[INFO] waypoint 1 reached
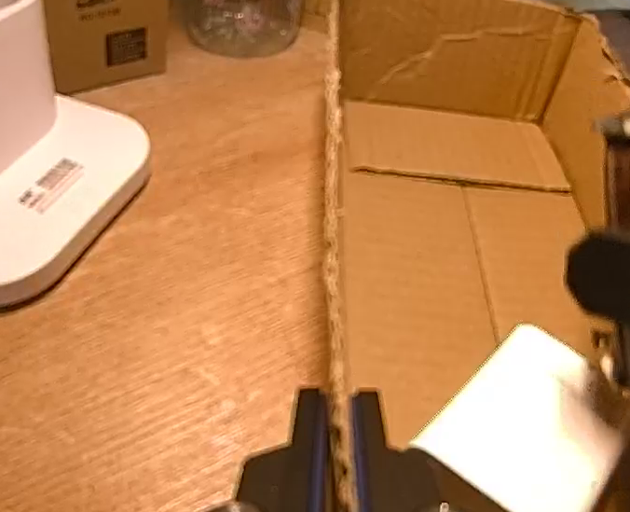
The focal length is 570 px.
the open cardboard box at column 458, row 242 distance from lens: 21.6 cm
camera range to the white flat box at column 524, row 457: 12.2 cm
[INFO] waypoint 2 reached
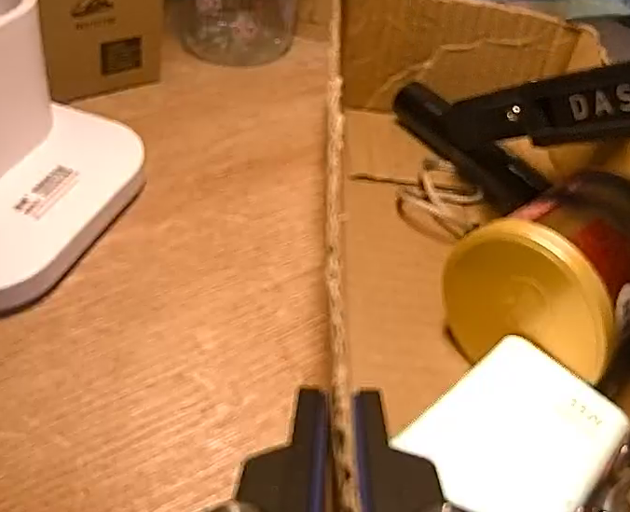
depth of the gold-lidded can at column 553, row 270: 13.8 cm
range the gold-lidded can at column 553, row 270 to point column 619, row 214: 3.6 cm
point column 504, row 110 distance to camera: 18.3 cm
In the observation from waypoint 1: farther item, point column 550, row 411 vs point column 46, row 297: point column 46, row 297
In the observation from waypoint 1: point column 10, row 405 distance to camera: 14.7 cm
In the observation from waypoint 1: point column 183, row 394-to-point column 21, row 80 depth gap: 2.6 cm
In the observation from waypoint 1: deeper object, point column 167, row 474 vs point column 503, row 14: point column 503, row 14
